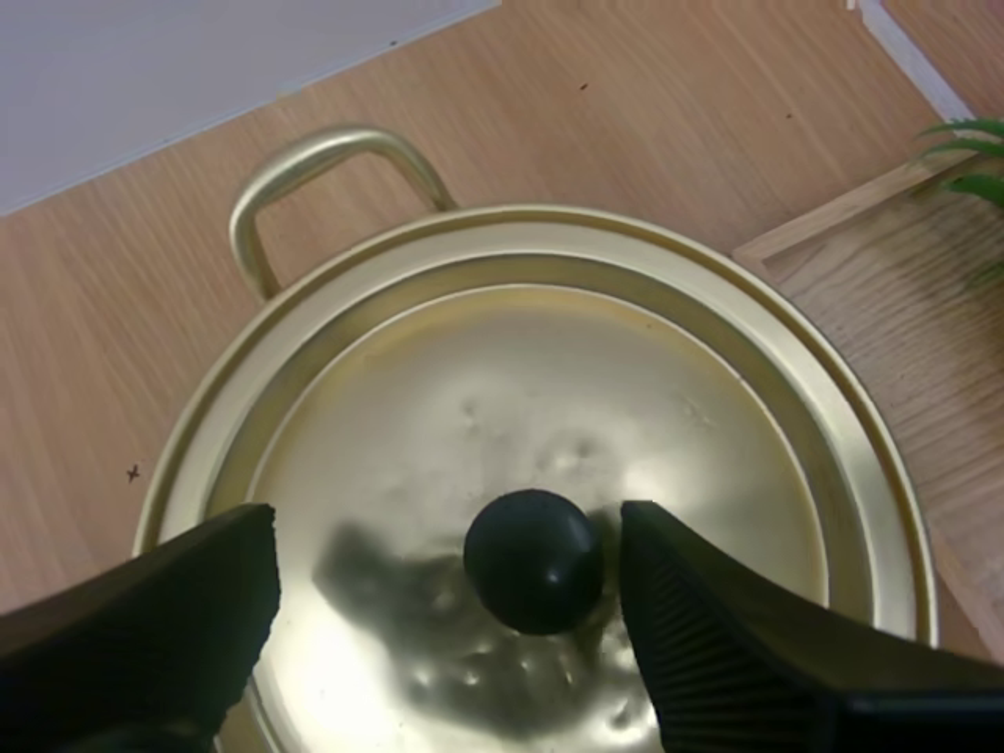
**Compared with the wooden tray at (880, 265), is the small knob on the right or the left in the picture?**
left

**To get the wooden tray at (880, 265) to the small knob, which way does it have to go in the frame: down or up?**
down

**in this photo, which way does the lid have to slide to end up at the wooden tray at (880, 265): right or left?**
right

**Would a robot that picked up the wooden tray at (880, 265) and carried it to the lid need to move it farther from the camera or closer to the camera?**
closer

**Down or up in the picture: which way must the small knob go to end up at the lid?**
up

